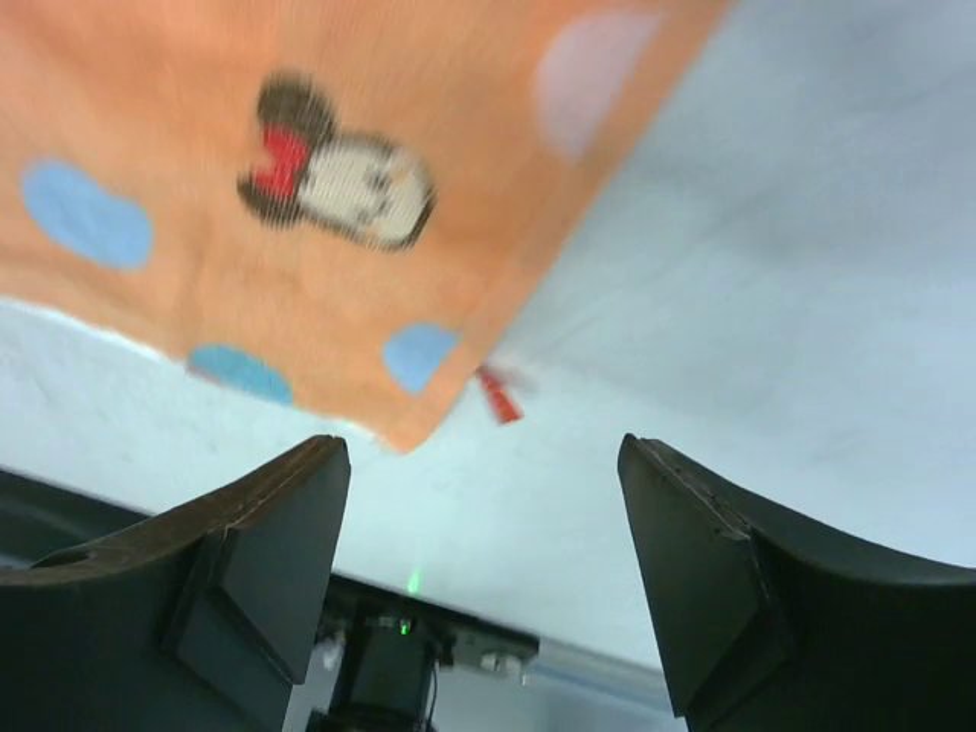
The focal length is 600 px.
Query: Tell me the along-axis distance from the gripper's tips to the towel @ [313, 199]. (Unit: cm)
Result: Approx. 8.3 cm.
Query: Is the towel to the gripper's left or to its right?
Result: Left.
